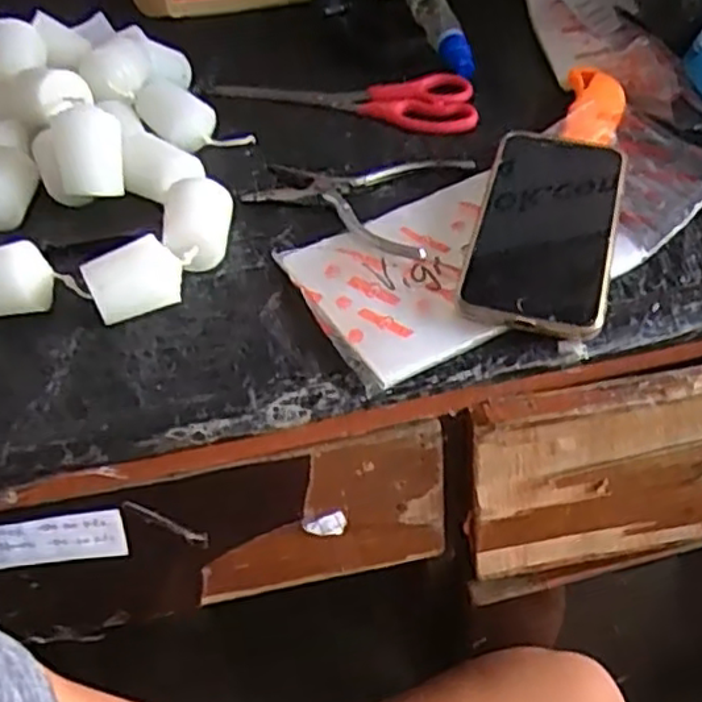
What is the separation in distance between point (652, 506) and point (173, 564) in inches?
11.30

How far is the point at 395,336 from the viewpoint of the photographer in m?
0.419

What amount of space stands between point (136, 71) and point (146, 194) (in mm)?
93

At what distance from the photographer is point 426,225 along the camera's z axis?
18.76 inches

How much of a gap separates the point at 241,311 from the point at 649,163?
0.891ft

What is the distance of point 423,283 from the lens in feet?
1.454

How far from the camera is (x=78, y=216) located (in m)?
0.506

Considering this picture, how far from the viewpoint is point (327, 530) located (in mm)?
457

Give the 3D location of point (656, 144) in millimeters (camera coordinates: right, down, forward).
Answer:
(196, -131, 504)

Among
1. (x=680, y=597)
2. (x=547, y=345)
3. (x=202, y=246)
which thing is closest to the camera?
(x=547, y=345)

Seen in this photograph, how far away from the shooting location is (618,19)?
656 millimetres

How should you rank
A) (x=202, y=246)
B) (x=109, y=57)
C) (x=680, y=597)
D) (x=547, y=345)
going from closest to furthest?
(x=547, y=345) → (x=202, y=246) → (x=109, y=57) → (x=680, y=597)

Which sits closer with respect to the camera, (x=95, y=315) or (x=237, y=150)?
(x=95, y=315)

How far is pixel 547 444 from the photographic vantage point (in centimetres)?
43.6

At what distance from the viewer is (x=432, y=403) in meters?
0.424

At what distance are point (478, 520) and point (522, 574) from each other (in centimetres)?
7.0

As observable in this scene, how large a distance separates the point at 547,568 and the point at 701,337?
0.177 m

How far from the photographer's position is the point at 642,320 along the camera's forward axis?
1.385 ft

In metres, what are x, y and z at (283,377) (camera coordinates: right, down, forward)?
(-0.033, 0.014, 0.409)

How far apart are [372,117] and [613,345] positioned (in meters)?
0.253

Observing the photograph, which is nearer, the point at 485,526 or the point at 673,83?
the point at 485,526

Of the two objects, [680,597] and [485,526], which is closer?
[485,526]

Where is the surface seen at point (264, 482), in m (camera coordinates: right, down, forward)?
(-0.046, 0.072, 0.432)
